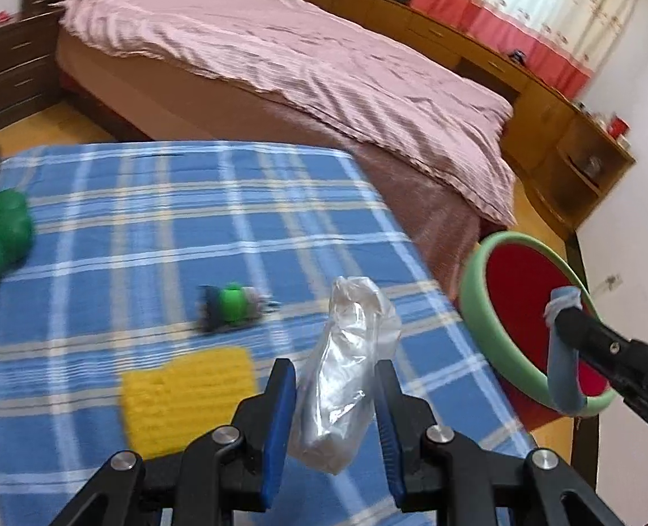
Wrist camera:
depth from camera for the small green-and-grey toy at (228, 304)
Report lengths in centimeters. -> 21.9 centimeters.
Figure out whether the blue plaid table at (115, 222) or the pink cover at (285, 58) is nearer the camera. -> The blue plaid table.
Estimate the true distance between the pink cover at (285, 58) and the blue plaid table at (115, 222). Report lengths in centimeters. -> 81.3 centimeters.
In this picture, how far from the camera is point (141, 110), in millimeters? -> 987 millimeters.
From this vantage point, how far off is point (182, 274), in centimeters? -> 24.3 centimeters.
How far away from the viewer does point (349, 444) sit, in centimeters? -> 10.1 centimeters.
